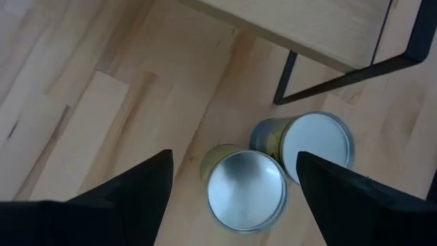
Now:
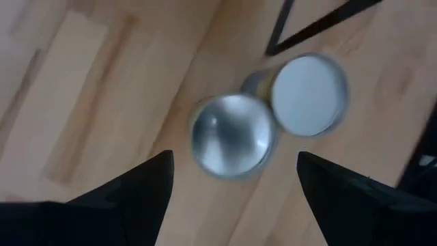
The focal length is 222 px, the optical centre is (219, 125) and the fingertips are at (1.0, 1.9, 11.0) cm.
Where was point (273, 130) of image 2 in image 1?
[284, 185]
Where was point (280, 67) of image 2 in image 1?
[288, 125]
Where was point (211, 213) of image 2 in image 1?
out of view
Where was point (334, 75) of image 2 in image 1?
[339, 132]
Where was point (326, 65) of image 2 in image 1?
[332, 122]
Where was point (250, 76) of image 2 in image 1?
[260, 123]
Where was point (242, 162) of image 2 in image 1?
[255, 215]
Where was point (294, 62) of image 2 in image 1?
[302, 119]
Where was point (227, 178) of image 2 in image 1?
[241, 231]
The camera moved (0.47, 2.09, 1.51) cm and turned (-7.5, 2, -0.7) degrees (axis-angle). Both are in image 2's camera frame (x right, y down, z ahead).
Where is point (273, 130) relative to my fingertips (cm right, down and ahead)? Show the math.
Match in image 1: (284, 185)
Lens distortion: small
Without the rotation = (284, 185) rotated by (7.5, -2, 0.7) degrees = (274, 155)
Parallax in y = 155 - 130 = 25 px
Pixels from centre = 155 - 125 = 30 px
Depth = (focal length * move down - pixels from centre * move ahead) / parallax = (222 * 2.09 - 30 * 1.51) / 25 = (463.98 - 45.3) / 25 = 418.68 / 25 = 16.7 cm
Right of the camera = (x - centre x) * depth / focal length = (273 - 219) * 16.7 / 222 = 4.1 cm
Down from the camera = (y - centre y) * depth / focal length = (130 - 125) * 16.7 / 222 = 0.4 cm
From the fingertips = (right, down, depth) - fingertips = (4.1, 0.4, 16.7) - (1.0, 1.9, 11.0) = (3.1, -1.5, 5.7) cm
Would the fingertips close on that exact spot? no
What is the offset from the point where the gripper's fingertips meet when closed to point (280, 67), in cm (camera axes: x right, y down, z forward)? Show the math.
Match in image 1: (288, 125)
Lens distortion: small
Without the rotation = (288, 125) rotated by (7.5, -2, 0.7) degrees = (280, 97)
Parallax in y = 97 - 67 = 30 px
Pixels from centre = 97 - 125 = -28 px
Depth = (focal length * move down - pixels from centre * move ahead) / parallax = (222 * 2.09 - (-28) * 1.51) / 30 = (463.98 - (-42.28)) / 30 = 506.26 / 30 = 16.9 cm
Right of the camera = (x - centre x) * depth / focal length = (280 - 219) * 16.9 / 222 = 4.6 cm
Down from the camera = (y - centre y) * depth / focal length = (67 - 125) * 16.9 / 222 = -4.4 cm
From the fingertips = (right, down, depth) - fingertips = (4.6, -4.4, 16.9) - (1.0, 1.9, 11.0) = (3.6, -6.3, 5.9) cm
Would the fingertips close on that exact spot? no
